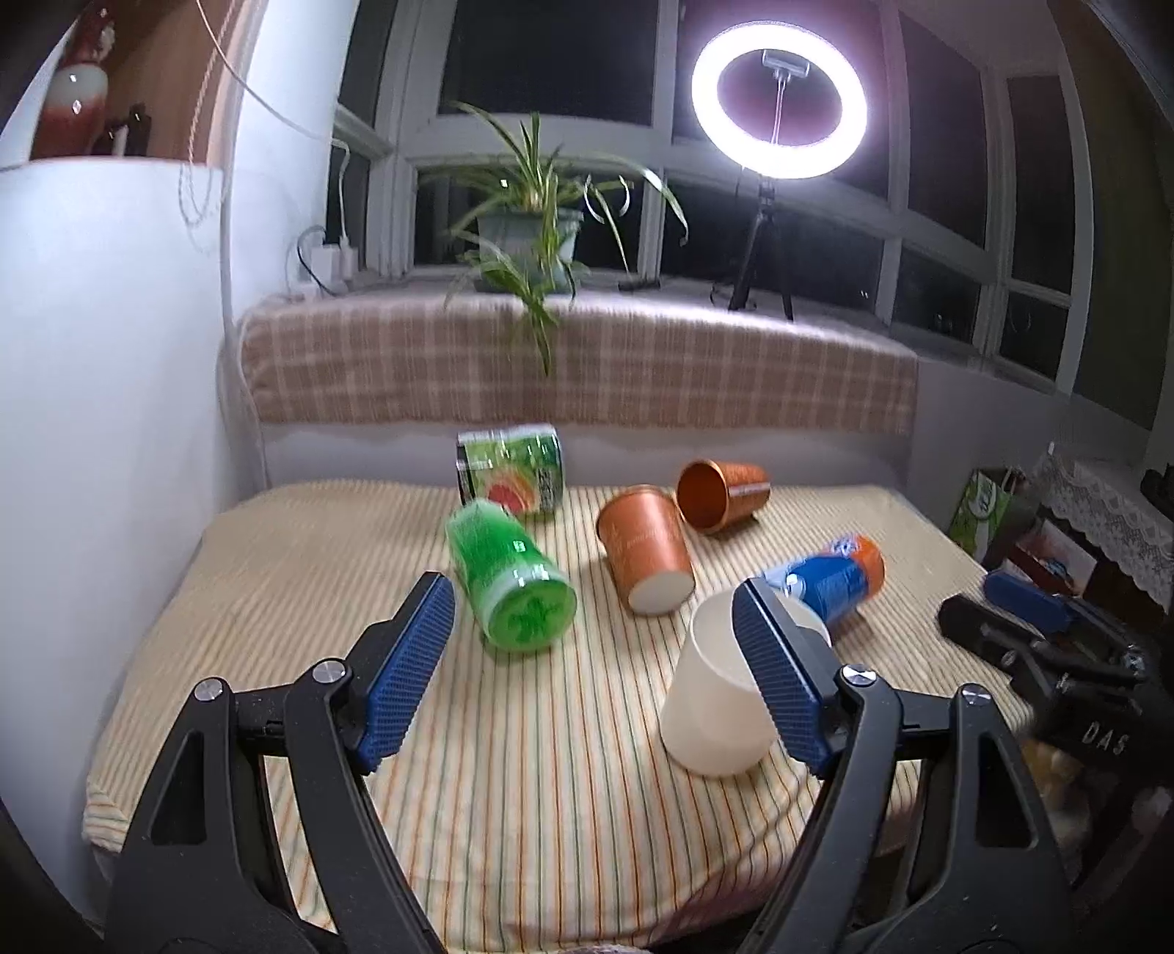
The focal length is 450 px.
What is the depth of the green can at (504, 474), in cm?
40.2
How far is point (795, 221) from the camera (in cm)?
114.5
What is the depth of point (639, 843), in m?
0.166
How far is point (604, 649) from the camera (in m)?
0.293
